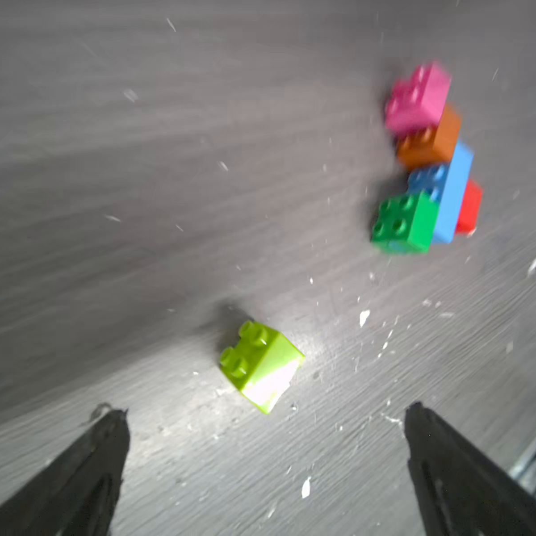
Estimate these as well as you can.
(1) In the camera's view, which direction should the gripper travel to reach the blue brick @ (441, 181), left or right?
Solution: Right.
(2) To centre the green brick @ (403, 229) by extending the frame, which side should I extend, left or right?
Solution: Right.
(3) A hand reaching in from which edge of the photo is less likely to knock the blue brick @ (441, 181), left or right?
Solution: Left.
